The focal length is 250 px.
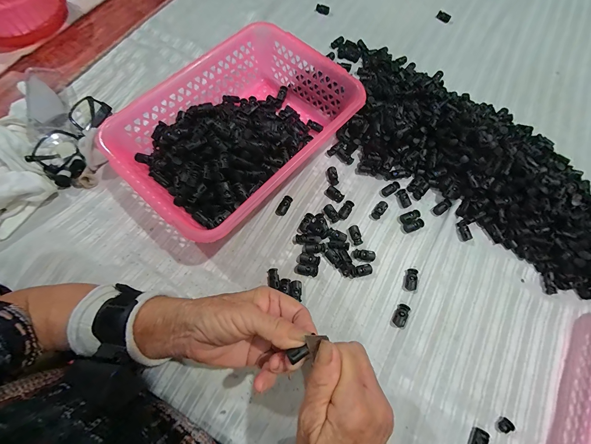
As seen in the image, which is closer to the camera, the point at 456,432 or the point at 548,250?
the point at 456,432

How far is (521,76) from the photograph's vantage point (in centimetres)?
46.4

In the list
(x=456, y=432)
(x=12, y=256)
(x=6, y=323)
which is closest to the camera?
(x=6, y=323)

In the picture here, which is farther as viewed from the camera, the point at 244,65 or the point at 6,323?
the point at 244,65

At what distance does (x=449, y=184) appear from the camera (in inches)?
14.13

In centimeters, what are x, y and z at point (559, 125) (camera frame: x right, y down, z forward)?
(45.4, -16.5, 43.3)

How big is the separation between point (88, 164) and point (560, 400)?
0.668 meters

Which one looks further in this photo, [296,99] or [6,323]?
[296,99]

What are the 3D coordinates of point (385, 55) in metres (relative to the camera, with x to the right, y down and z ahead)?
(0.162, -0.299, 0.453)

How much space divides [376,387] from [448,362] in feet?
0.529

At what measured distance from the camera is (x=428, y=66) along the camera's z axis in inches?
18.00

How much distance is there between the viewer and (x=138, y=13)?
1.692 feet

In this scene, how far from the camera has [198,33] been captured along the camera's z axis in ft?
1.547

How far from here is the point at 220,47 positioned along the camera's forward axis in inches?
13.94

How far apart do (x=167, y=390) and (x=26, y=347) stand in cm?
13.4

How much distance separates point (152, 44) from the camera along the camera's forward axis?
456mm

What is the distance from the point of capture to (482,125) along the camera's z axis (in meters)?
0.365

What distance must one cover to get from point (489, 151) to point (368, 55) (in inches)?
10.58

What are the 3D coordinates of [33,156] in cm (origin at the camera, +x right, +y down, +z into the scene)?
(-36.0, -9.0, 34.6)

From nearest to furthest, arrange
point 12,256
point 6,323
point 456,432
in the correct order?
point 6,323 → point 456,432 → point 12,256

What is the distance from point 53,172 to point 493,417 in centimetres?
63.1

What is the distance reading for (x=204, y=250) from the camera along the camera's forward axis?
1.098 ft

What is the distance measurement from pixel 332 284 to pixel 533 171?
317mm
